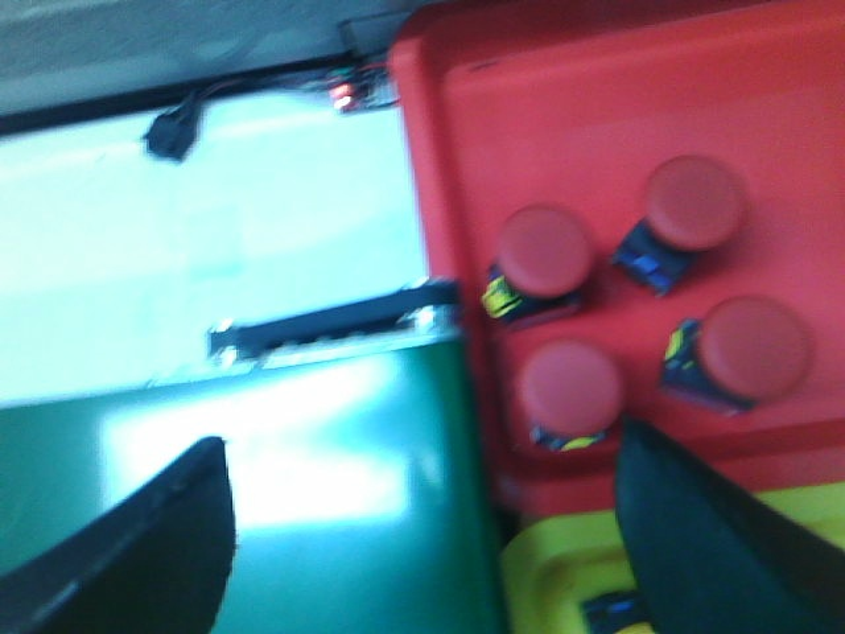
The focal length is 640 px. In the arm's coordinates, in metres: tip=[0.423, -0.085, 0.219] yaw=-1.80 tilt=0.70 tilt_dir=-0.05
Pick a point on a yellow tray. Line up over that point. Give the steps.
Yellow tray: pixel (568, 560)
Spot straight below the gripper: (483, 500)
Offset right in the image ≈ 0.030 m
Offset up in the image ≈ -0.024 m
Image right, in the arm's axes = (cos(yaw), sin(yaw)) = (cos(-1.80), sin(-1.80)) = (-0.227, -0.974)
Image up, in the arm's axes = (-sin(yaw), cos(yaw)) = (0.974, -0.227)
Move = offset right · image right + offset up · image up = 0.030 · (-0.227, -0.974) + (-0.024) · (0.974, -0.227) = (-0.030, -0.024) m
New position = tip + move = (0.423, -0.085) + (-0.030, -0.024) = (0.393, -0.109) m
Length of the move = √((-0.030)² + (-0.024)²) = 0.038 m
Lined up before moving (within 0.02 m)? 0.038 ≥ 0.02, so no
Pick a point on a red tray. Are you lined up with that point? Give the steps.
Red tray: pixel (538, 99)
Spot straight below the gripper: (483, 500)
Offset right in the image ≈ 0.038 m
Offset up in the image ≈ 0.208 m
Image right, in the arm's axes = (cos(yaw), sin(yaw)) = (cos(-1.80), sin(-1.80)) = (-0.227, -0.974)
Image up, in the arm's axes = (-sin(yaw), cos(yaw)) = (0.974, -0.227)
Move = offset right · image right + offset up · image up = 0.038 · (-0.227, -0.974) + 0.208 · (0.974, -0.227) = (0.194, -0.084) m
New position = tip + move = (0.423, -0.085) + (0.194, -0.084) = (0.617, -0.169) m
Length of the move = √(0.194² + (-0.084)²) = 0.211 m
Lined up (within 0.02 m)? 0.211 ≥ 0.02, so no
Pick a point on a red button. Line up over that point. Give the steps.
Red button: pixel (547, 254)
Spot straight below the gripper: (483, 500)
Offset right in the image ≈ 0.031 m
Offset up in the image ≈ 0.089 m
Image right, in the arm's axes = (cos(yaw), sin(yaw)) = (cos(-1.80), sin(-1.80)) = (-0.227, -0.974)
Image up, in the arm's axes = (-sin(yaw), cos(yaw)) = (0.974, -0.227)
Move = offset right · image right + offset up · image up = 0.031 · (-0.227, -0.974) + 0.089 · (0.974, -0.227) = (0.080, -0.050) m
New position = tip + move = (0.423, -0.085) + (0.080, -0.050) = (0.503, -0.135) m
Length of the move = √(0.080² + (-0.050)²) = 0.094 m
Lined up before moving (within 0.02 m)? 0.094 ≥ 0.02, so no
